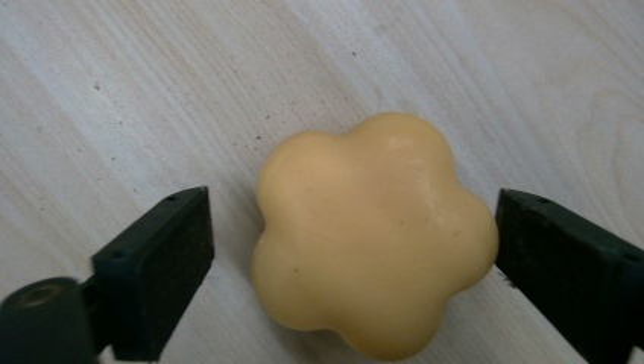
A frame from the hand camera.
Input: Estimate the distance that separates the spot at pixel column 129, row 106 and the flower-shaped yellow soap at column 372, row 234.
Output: My estimate is 3.6 in.
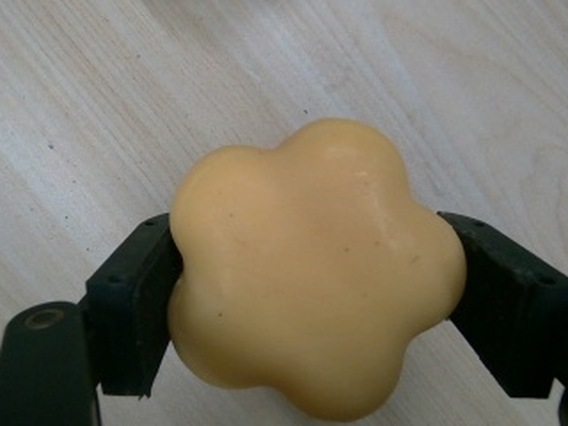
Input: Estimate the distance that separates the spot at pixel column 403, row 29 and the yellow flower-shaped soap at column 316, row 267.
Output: My estimate is 4.3 in.
